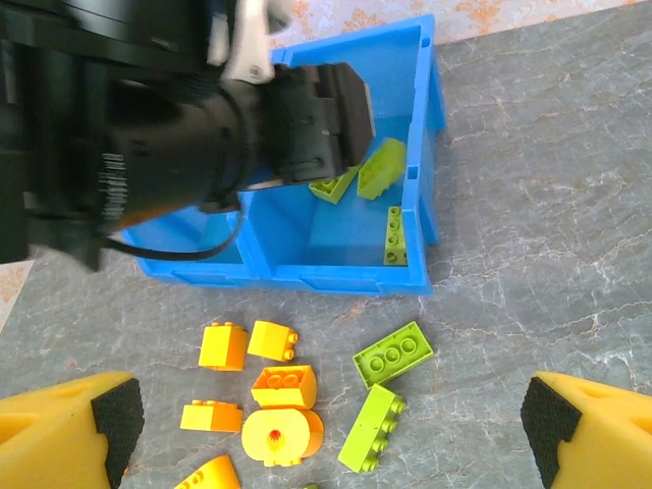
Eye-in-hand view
To reach the lime green brick at (394, 239), does the orange lego at (272, 341) need to go left or right, judging by the image? Answer: Right
Quick check: is the hand left or right of the blue tray at (300, 241) in the frame? Answer: Right
Down or up in the picture: which way must the orange lego at (272, 341) go to end up at the blue tray at (300, 241)? Answer: Up
is the lime green brick at (394, 239) down or up from the orange lego at (272, 341) in the photo? one word answer Answer: Up
